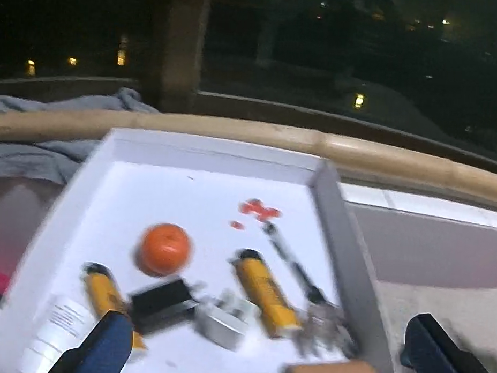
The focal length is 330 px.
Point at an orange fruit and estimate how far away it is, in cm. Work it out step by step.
Position in the image: (164, 249)
Opposite edges: (138, 243), (191, 258)
Span in the image = sqrt((191 - 138)**2 + (258 - 243)**2) = 55 px
Actual span ~ 4.2 cm
Distance = focal length * actual span / span in the image = 330 * 4.2 / 55 = 25.2 cm
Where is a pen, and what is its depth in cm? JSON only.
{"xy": [292, 260], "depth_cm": 29.3}
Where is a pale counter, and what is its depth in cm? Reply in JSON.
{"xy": [487, 332], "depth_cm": 26.4}
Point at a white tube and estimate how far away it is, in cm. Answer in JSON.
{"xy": [59, 332], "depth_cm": 16.2}
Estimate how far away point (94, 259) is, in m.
0.244
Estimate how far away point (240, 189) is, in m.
0.358
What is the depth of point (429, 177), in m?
0.417
